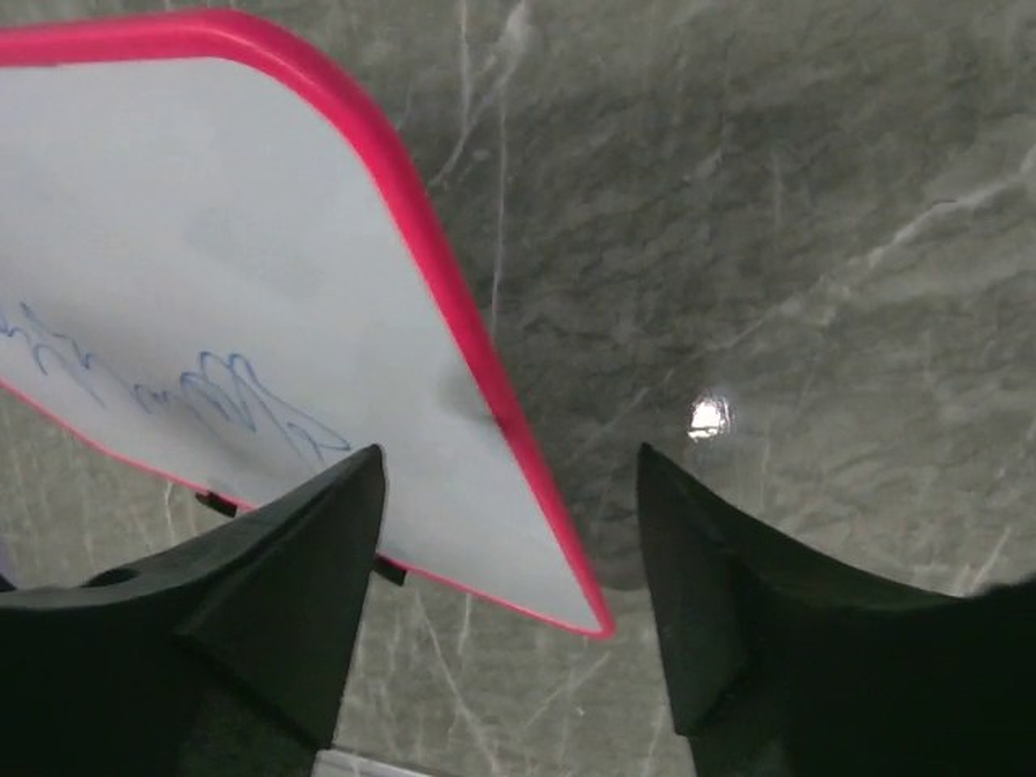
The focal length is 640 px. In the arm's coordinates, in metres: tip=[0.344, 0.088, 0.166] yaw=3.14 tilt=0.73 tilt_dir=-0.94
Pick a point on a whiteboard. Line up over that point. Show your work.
Whiteboard: at (235, 300)
Going straight down, the gripper lands at: (688, 332)
Offset right in the picture: about -0.078 m
Offset up in the picture: about 0.034 m
Picture right, in the arm's axes = (cos(yaw), sin(yaw)) = (cos(3.14), sin(3.14)) = (-1.000, 0.002)
Picture up, in the arm's axes = (-sin(yaw), cos(yaw)) = (-0.002, -1.000)
Move = offset right * picture right + offset up * picture up = -0.078 * (-1.000, 0.002) + 0.034 * (-0.002, -1.000) = (0.078, -0.034) m
Target = tip + move = (0.344, 0.088) + (0.078, -0.034) = (0.422, 0.054) m
Length of the move = sqrt(0.078^2 + (-0.034)^2) = 0.085 m
Already lined up (within 0.02 m)? 0.085 >= 0.02, so no
